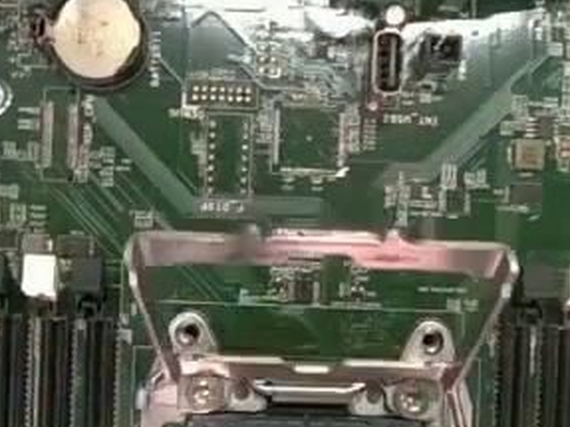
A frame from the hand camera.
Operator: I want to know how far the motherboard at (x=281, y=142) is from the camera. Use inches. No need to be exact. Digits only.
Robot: 7
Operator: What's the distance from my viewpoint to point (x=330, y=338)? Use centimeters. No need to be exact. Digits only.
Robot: 18
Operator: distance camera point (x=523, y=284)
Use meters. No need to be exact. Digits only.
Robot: 0.17
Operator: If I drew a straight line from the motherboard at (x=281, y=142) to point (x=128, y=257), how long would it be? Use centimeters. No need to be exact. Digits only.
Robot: 4
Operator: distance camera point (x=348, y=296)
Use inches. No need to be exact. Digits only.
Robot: 7
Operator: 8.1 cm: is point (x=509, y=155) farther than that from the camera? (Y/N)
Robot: Y
